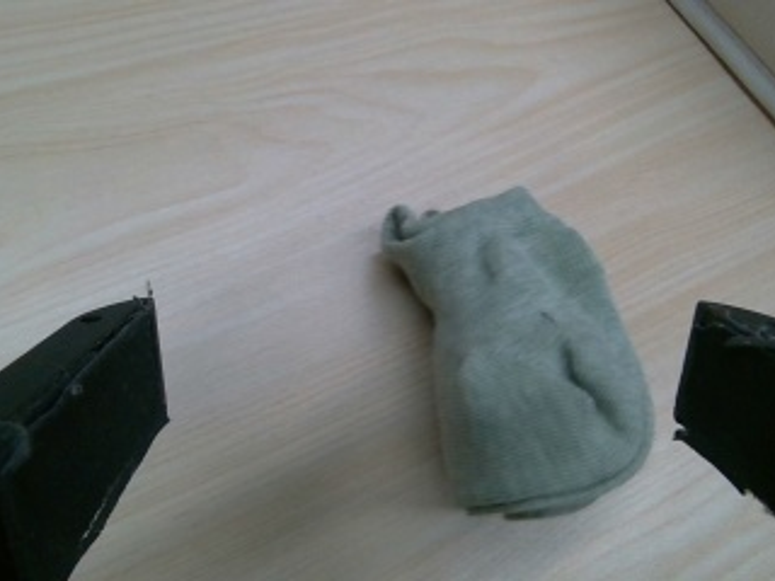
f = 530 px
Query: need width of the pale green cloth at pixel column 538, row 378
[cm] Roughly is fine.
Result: 5 cm
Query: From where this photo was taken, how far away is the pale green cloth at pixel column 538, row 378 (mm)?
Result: 119 mm
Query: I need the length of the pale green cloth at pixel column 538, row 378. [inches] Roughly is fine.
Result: 3 in
